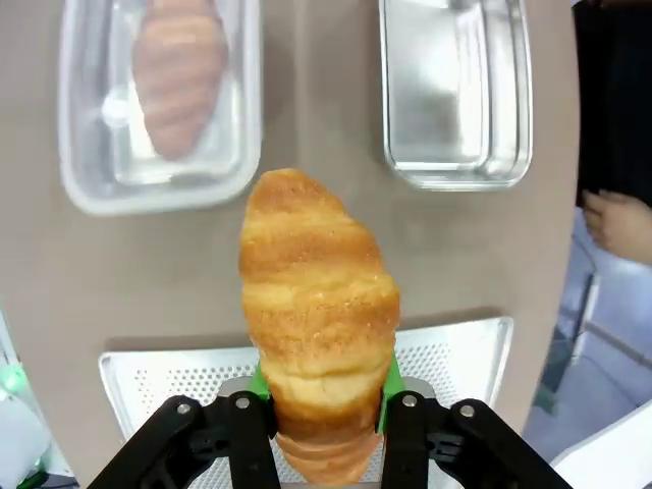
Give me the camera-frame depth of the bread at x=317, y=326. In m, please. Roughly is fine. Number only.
0.10
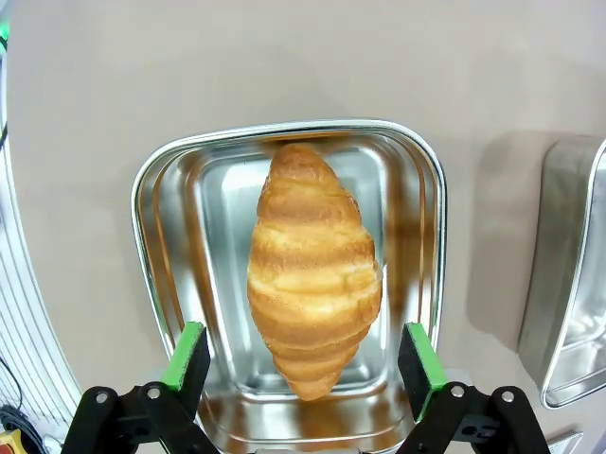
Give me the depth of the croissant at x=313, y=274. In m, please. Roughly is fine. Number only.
0.15
